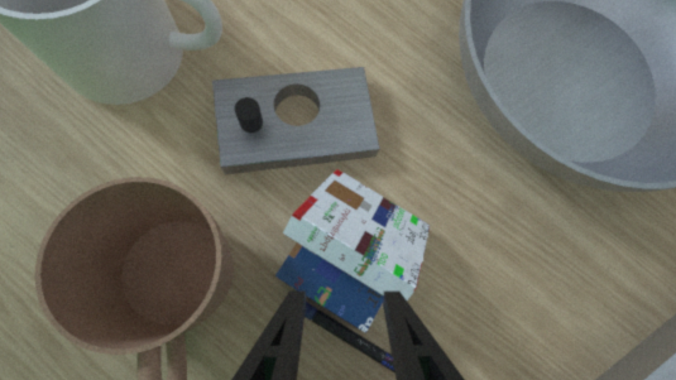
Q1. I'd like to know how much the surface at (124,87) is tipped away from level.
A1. 90°

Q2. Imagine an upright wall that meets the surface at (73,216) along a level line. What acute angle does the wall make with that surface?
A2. 3°

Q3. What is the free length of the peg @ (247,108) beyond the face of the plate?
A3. 2 cm

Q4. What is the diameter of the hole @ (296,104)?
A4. 3 cm

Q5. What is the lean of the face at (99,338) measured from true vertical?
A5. 3°

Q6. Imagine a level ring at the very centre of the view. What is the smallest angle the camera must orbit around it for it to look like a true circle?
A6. 17°

